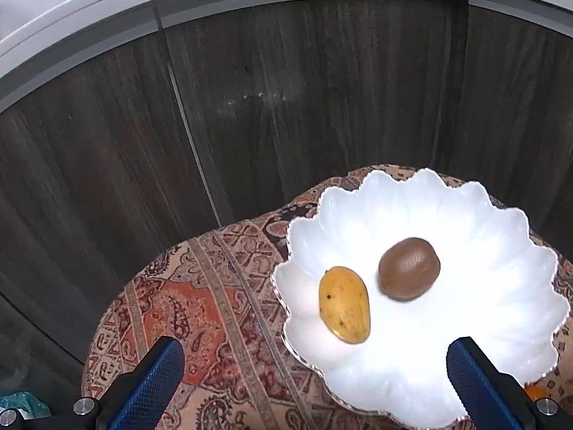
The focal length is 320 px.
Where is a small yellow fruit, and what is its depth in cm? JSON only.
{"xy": [343, 295], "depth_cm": 28.6}
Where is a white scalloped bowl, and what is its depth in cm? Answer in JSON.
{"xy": [493, 292], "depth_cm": 30.8}
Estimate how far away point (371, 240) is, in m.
0.360
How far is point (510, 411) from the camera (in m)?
0.063
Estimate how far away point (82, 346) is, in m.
0.480
